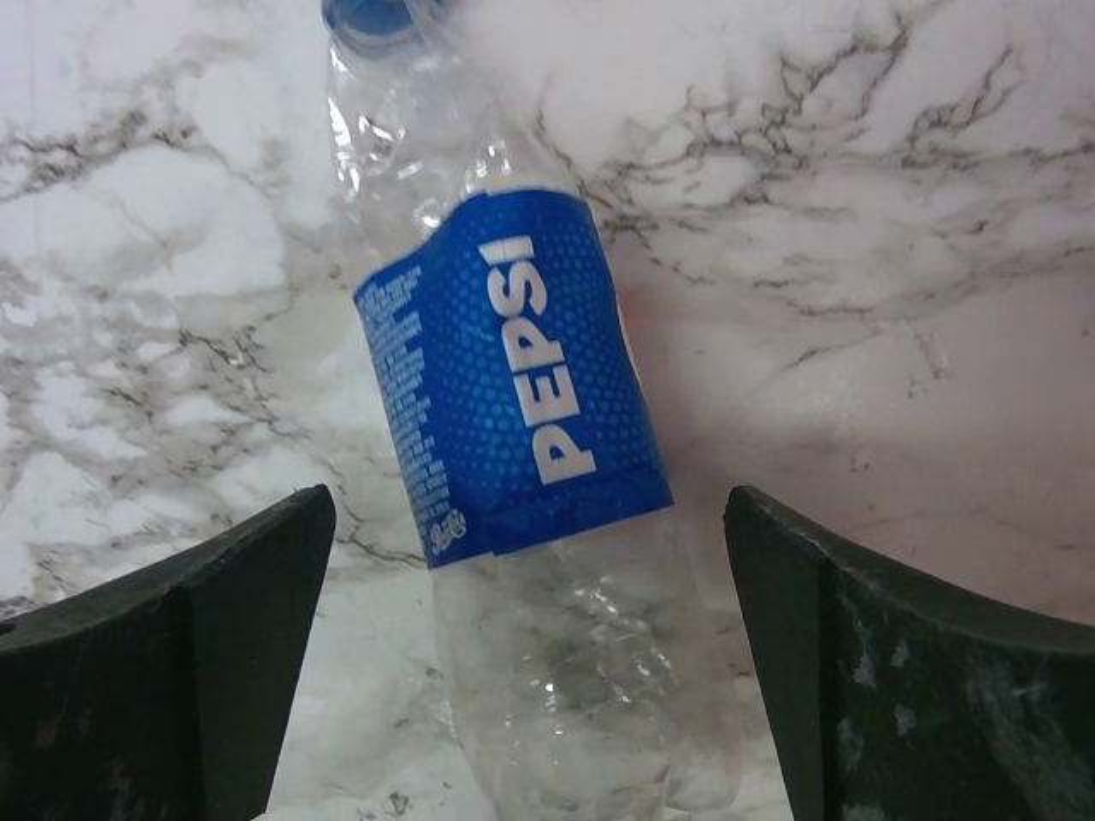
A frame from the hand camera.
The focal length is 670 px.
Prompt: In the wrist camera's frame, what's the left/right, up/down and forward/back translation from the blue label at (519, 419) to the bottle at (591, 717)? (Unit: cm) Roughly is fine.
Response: 2 cm to the right, 8 cm down and 5 cm forward

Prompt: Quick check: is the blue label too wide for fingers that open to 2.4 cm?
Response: yes

